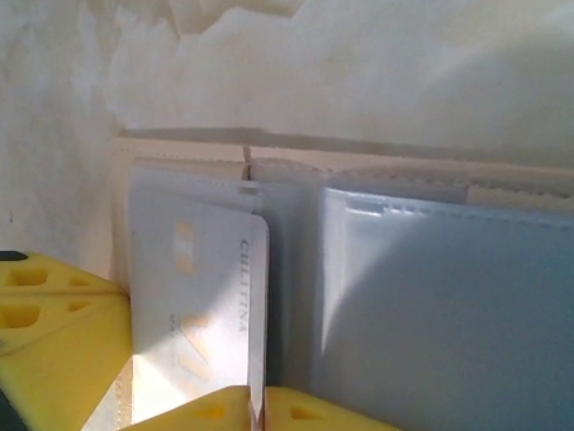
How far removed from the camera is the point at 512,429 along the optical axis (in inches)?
2.90

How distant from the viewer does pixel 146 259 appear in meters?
0.12

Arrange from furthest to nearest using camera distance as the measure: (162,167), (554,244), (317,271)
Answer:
(162,167) > (317,271) > (554,244)

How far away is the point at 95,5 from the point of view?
0.14 meters

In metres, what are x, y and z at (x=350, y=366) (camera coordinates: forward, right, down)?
(0.092, 0.012, 0.028)

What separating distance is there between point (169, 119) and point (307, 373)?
68mm

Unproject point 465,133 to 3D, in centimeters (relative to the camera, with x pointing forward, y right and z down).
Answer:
(7.3, 2.6, -1.2)

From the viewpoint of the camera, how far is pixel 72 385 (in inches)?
4.65

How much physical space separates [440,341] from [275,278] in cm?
3.4

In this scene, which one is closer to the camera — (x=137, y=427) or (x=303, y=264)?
(x=137, y=427)

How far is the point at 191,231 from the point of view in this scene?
0.353 ft

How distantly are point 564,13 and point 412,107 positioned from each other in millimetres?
23

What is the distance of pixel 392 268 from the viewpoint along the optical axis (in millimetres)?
84

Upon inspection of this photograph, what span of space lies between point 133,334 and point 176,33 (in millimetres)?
78

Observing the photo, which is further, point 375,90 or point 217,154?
point 217,154

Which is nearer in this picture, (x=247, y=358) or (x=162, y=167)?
(x=247, y=358)

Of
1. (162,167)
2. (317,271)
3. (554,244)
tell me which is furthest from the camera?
(162,167)

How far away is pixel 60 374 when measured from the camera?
115 mm

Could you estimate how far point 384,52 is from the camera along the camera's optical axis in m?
0.08

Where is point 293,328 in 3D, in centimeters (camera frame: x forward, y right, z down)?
(9.9, 0.1, 2.3)

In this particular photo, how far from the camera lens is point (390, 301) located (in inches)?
3.35

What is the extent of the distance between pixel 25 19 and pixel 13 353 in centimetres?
12.4
